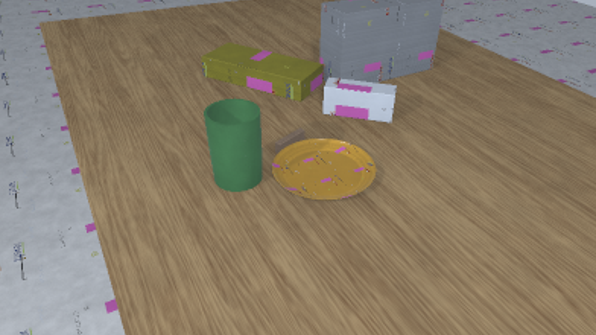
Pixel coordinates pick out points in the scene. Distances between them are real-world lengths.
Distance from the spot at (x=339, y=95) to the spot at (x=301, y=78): 3 in
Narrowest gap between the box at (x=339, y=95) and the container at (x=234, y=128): 7 in
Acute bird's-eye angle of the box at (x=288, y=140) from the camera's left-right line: 49°
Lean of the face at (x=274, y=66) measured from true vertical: 89°
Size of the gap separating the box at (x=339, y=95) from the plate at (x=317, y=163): 4 in
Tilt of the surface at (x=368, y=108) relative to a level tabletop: 90°
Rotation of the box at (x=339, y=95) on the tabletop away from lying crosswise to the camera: 14°
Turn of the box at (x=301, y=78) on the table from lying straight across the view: 28°
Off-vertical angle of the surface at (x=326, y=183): 90°
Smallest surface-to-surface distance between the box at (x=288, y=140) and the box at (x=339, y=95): 3 in
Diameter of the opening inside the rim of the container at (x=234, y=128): 2 in
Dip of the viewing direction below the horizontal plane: 36°
